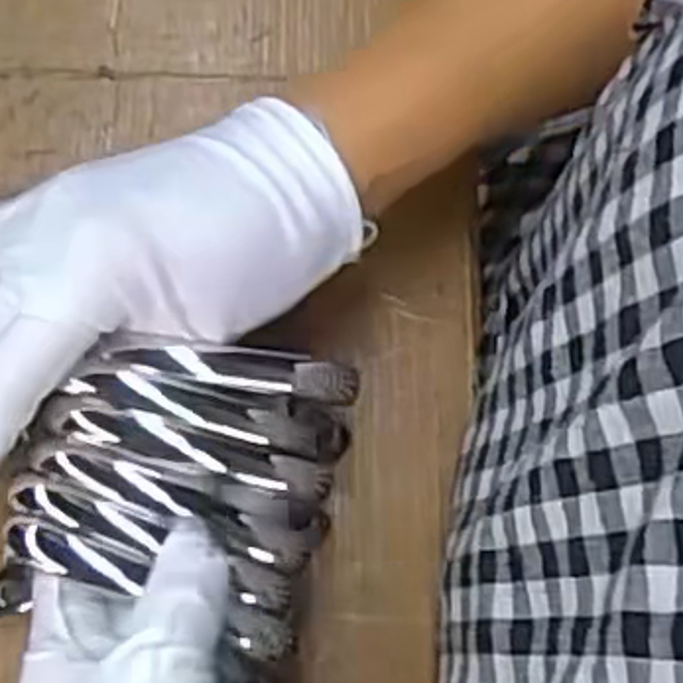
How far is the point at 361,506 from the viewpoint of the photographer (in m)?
0.38

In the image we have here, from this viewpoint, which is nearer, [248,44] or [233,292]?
[233,292]

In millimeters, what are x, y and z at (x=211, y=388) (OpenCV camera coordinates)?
(-38, 13, 329)

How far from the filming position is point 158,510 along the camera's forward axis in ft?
1.04

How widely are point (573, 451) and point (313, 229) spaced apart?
0.11 meters

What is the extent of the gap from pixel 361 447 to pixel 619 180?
0.516 ft

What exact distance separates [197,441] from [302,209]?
72 mm

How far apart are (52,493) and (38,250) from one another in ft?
0.22

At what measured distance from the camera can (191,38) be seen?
0.42 m

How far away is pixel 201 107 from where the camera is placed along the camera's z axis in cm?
41.3

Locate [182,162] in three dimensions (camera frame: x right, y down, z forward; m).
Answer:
(-0.046, -0.052, 0.326)

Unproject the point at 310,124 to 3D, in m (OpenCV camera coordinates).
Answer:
(-0.009, -0.064, 0.335)

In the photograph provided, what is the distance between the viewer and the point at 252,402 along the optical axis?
33.0 cm

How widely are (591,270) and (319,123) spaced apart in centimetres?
10.7

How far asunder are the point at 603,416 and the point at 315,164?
12.5 cm

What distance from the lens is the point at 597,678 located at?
0.24 m

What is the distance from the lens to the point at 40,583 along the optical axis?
30.7 centimetres

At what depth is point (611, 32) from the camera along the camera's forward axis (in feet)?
1.15

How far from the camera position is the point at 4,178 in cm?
39.9
